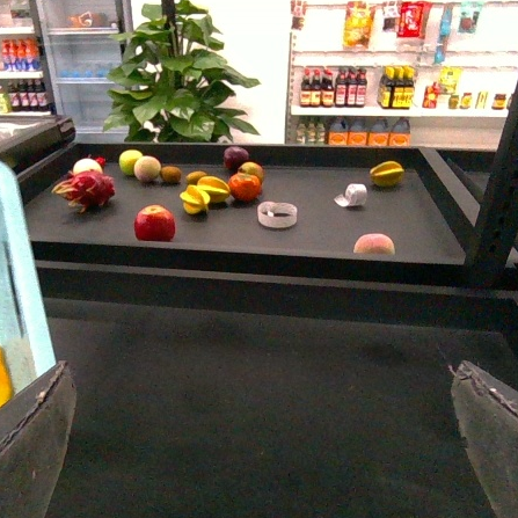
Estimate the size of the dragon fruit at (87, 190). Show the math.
Real size ≈ 12.3 cm
Opposite edges: (70, 173), (102, 205)
Size in pixels = √((102 − 70)² + (205 − 173)²) = 45 px
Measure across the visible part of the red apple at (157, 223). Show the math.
Real size ≈ 9.0 cm
Opposite edges: (135, 223), (174, 223)
Size in pixels = 174 − 135 = 39 px
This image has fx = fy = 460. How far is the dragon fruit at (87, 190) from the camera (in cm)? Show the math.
Depth = focal length × real size / size in pixels = 460 × 12.3 / 45 = 125.7 cm
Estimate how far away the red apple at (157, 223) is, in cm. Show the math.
Depth = focal length × real size / size in pixels = 460 × 9.0 / 39 = 106.2 cm
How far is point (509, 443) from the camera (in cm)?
8.2
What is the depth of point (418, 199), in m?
1.27
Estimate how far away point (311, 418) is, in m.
0.63
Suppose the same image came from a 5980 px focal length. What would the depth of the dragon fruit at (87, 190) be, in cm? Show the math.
Depth = focal length × real size / size in pixels = 5980 × 12.3 / 45 = 1634.5 cm
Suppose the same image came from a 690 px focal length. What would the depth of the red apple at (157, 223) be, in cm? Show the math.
Depth = focal length × real size / size in pixels = 690 × 9.0 / 39 = 159.2 cm
